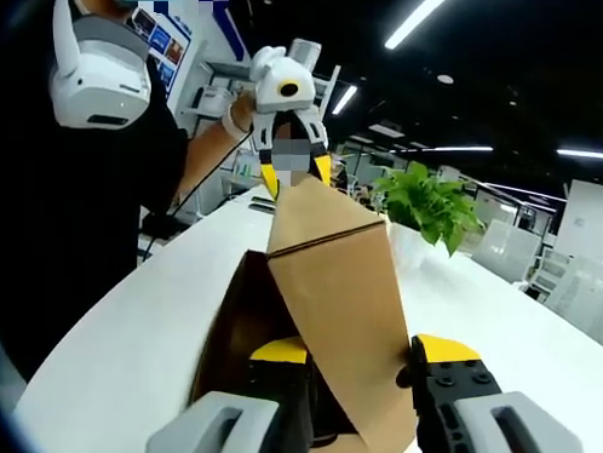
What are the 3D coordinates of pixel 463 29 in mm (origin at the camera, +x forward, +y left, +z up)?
(1524, -1414, 1926)

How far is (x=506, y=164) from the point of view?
3.980 metres

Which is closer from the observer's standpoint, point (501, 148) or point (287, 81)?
point (287, 81)

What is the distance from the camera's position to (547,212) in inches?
137.43

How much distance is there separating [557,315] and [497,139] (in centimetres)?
426.3

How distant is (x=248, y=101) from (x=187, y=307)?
31.8 cm

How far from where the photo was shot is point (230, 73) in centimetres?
248.3

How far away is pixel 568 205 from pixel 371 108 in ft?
15.006

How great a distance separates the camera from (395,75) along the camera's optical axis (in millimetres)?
3030

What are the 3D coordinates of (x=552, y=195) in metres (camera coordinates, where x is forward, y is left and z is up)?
(3.323, -5.097, 0.646)

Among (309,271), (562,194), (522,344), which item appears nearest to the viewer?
(309,271)

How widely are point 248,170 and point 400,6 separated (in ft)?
7.294

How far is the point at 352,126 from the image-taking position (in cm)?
477.1

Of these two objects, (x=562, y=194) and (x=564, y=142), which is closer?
(x=564, y=142)

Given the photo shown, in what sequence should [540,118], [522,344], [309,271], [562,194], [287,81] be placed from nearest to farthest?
[309,271]
[287,81]
[522,344]
[540,118]
[562,194]

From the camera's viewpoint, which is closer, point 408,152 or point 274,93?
point 274,93

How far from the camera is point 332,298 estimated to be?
87mm

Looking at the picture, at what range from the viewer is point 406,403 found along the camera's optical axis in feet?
0.327

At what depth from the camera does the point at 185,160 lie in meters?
0.446

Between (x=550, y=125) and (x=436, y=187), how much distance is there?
356.9 cm

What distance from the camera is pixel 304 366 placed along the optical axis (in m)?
0.084

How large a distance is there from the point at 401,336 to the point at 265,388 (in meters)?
0.058

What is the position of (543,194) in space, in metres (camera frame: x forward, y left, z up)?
(3.527, -4.974, 0.682)
